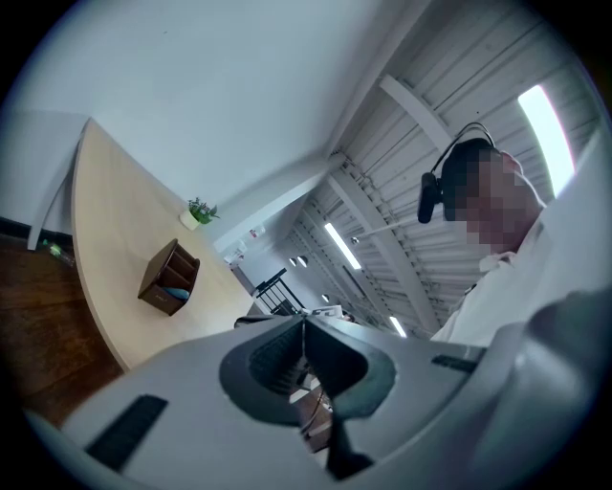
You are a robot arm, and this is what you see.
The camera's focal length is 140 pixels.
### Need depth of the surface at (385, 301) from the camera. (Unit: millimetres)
roughly 4011 millimetres

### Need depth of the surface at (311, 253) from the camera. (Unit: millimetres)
roughly 4537 millimetres

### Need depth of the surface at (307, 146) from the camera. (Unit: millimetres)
roughly 1531 millimetres

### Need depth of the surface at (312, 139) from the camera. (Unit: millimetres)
roughly 1435 millimetres

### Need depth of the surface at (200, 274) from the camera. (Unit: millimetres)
roughly 566 millimetres

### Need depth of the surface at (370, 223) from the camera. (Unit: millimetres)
roughly 2177 millimetres

